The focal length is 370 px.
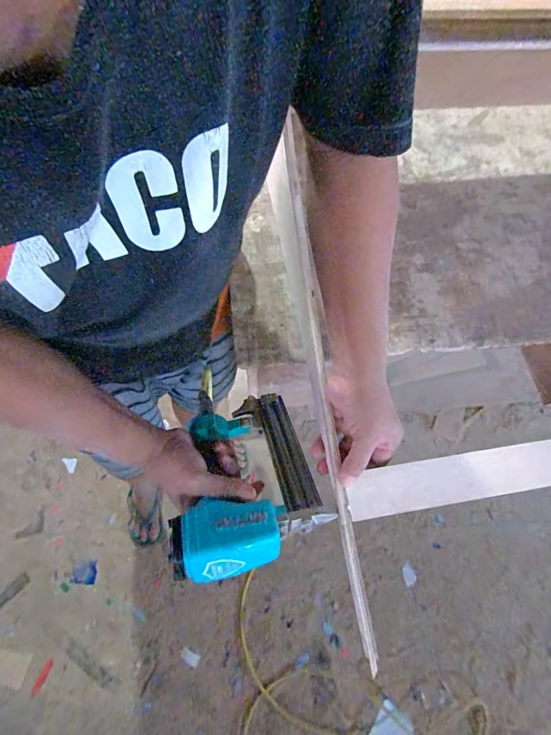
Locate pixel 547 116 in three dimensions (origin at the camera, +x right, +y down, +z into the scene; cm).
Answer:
(55.8, -51.5, 74.9)

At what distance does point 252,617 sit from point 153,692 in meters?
0.318

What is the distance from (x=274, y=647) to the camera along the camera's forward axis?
1.046 meters

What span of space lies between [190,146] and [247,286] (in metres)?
0.322

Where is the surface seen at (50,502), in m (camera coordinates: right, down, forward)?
(-0.731, 0.438, 1.190)

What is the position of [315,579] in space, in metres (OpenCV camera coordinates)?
(0.121, 0.648, 1.116)

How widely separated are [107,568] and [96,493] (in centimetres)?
22.6

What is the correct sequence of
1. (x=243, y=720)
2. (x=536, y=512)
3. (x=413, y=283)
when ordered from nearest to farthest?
(x=413, y=283) < (x=243, y=720) < (x=536, y=512)

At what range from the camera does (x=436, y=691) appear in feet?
3.397

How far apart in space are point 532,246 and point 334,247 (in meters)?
0.429

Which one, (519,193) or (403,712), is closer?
(519,193)

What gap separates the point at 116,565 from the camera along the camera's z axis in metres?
1.128

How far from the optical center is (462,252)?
585mm

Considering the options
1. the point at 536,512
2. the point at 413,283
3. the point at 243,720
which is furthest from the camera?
the point at 536,512

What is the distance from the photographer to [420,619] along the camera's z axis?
1.107m

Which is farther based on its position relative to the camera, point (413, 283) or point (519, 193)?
point (519, 193)

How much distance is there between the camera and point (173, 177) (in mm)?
232

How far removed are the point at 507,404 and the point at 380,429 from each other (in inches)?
47.61

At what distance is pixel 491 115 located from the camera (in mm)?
746

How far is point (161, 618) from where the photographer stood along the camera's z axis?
3.503 feet

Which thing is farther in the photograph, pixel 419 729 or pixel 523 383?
pixel 523 383

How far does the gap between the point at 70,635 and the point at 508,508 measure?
1425mm

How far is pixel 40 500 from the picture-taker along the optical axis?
117.4 cm
